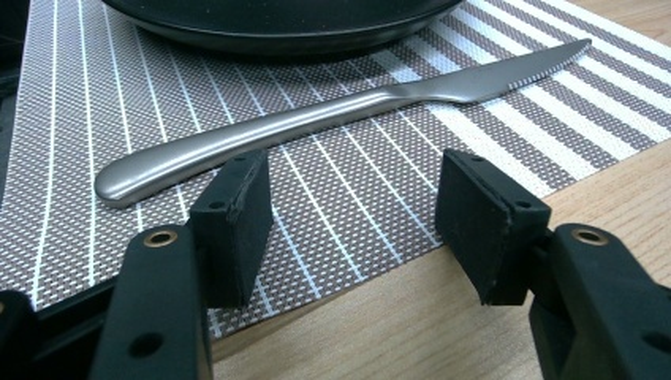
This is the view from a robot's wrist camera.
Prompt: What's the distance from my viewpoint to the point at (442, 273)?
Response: ~9.6 cm

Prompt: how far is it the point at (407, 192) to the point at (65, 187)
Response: ~11.5 cm

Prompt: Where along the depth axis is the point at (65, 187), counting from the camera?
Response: ~11.4 cm

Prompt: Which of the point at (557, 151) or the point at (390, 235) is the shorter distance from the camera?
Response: the point at (390, 235)

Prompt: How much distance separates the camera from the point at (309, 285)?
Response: ~9.4 cm

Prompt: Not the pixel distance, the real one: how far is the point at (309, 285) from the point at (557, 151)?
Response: ~10.4 cm

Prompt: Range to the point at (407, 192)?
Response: ~11.4 cm

